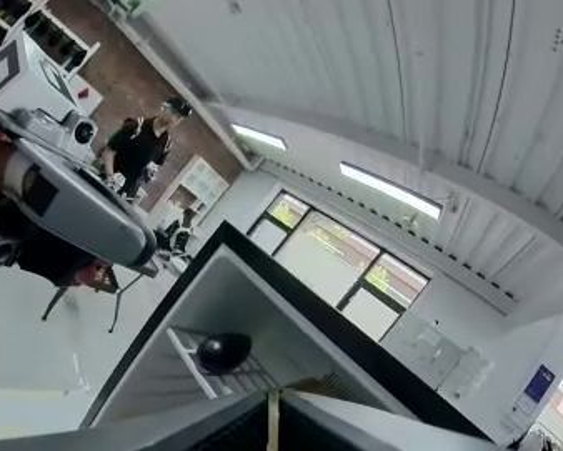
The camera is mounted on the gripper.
the depth at the point at [302, 327]?
=> 0.6 feet
What distance separates the point at [368, 55] from the camera?
=> 5.9 feet
ok so the point at [457, 312] and the point at [124, 65], which one is further away from the camera in this shot
=> the point at [124, 65]
Quick one: depth of the point at [447, 220]?
=> 9.0 feet
Determine whether the point at [237, 168] is positioned at a distance of less than 7 feet from the camera. Answer yes or no.
=> no
Find out if the point at [413, 332] is farther than 13 feet from the camera
Answer yes or no.
=> no
